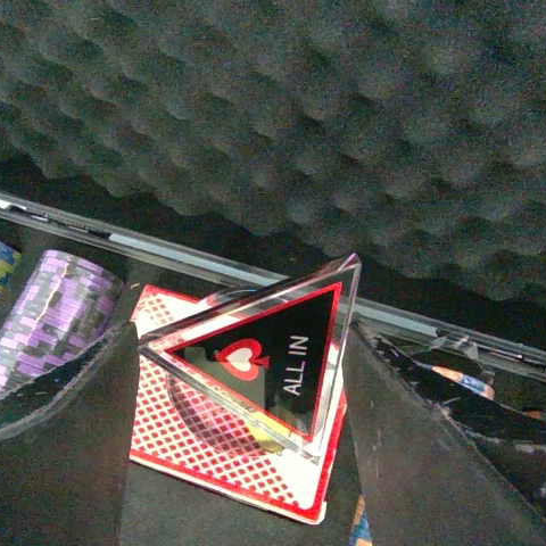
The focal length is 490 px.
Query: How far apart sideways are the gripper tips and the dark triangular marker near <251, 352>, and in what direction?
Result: right by 0.3 centimeters
